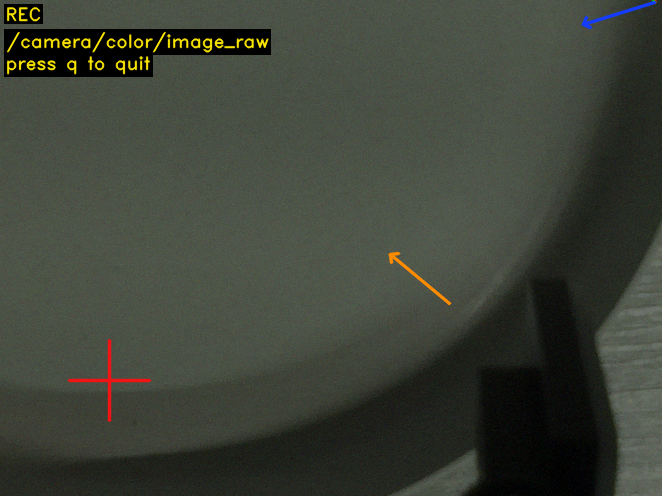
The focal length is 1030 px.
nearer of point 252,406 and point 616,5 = point 616,5
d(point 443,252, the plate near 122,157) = 80 millimeters
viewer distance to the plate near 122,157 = 249 millimeters
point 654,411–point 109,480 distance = 152 millimeters
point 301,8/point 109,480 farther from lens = point 109,480
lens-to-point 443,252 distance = 259 millimeters
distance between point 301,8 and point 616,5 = 71 millimeters
